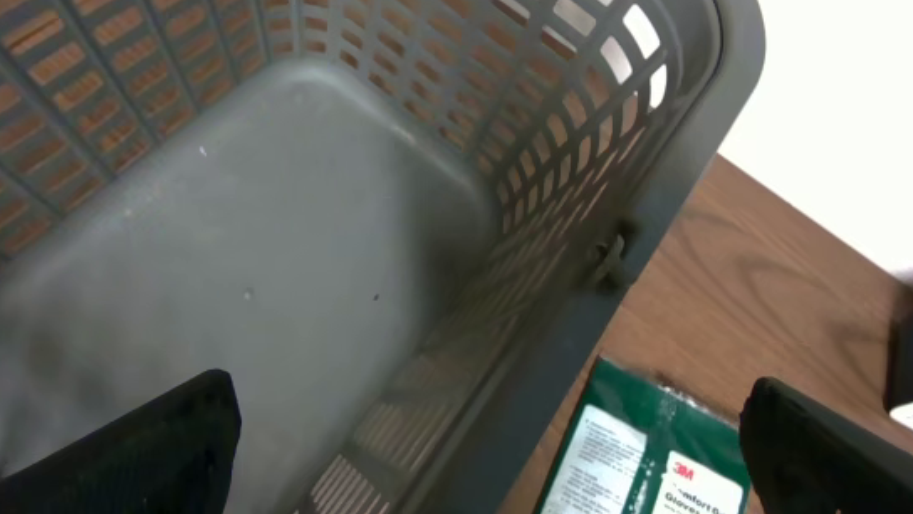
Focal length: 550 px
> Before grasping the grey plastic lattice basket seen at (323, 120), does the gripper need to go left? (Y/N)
Y
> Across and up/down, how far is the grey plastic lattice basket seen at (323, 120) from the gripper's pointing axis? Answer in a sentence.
To center the grey plastic lattice basket seen at (323, 120) on the tool axis, the gripper moves 0.142m left and 0.058m down.
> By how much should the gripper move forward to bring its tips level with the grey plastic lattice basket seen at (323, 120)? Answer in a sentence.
The forward distance from the fingertips along the tool axis to the grey plastic lattice basket seen at (323, 120) is 0.372m.
